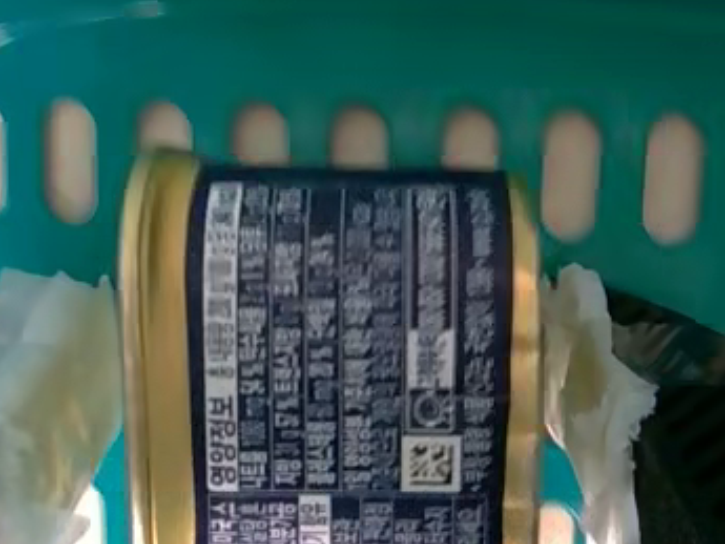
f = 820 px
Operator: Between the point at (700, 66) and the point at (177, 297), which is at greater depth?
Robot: the point at (700, 66)
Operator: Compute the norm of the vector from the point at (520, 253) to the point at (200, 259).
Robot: approximately 3.9 centimeters
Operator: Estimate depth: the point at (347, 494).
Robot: approximately 10.0 centimeters
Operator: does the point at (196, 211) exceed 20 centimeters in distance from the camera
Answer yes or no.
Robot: no
